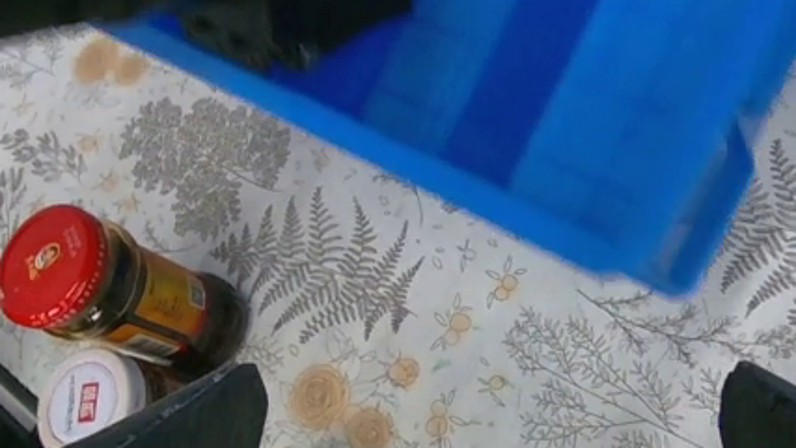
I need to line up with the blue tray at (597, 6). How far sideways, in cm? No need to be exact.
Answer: 4 centimeters to the right
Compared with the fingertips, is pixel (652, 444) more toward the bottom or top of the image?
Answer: bottom
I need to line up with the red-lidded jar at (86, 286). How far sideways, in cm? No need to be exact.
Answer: 20 centimeters to the left
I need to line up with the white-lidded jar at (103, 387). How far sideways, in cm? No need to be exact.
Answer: 20 centimeters to the left
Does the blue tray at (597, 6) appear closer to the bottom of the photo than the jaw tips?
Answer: no
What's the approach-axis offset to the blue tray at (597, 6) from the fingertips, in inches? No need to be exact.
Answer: 8 inches
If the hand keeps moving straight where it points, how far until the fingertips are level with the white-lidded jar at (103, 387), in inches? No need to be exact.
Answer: 6 inches
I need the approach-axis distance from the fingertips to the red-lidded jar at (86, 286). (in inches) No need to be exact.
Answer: 7 inches
